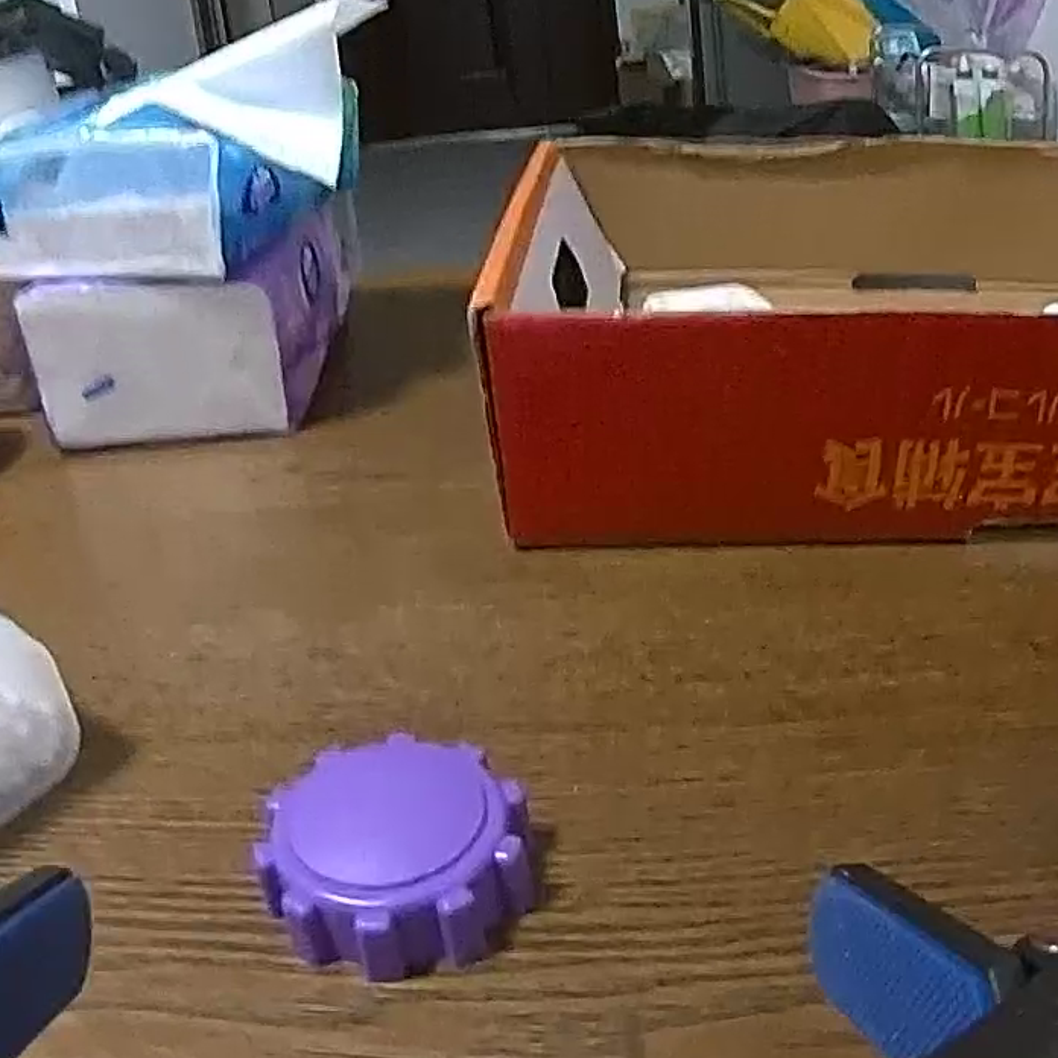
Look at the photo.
> Let's figure out how wide the purple cap at (395, 861) is. [mm]
About 52 millimetres across.
> What is the direct line distance between the purple cap at (395, 861) and the red box at (902, 394)? [mm]
The distance is about 175 millimetres.
> Tell which is farther away: the purple cap at (395, 861) or the red box at (902, 394).
The red box, by depth.
